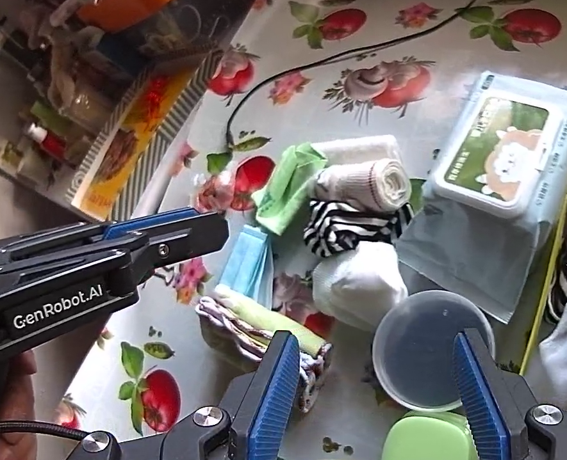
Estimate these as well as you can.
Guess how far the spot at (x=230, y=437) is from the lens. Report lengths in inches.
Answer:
3.0in
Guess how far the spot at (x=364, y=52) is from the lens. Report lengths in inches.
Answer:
16.9in
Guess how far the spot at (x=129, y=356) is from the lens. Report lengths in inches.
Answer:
17.0in
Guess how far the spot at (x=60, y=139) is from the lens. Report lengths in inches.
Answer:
30.5in
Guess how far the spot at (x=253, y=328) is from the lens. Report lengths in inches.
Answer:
11.5in
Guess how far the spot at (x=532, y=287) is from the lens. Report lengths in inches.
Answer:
8.8in
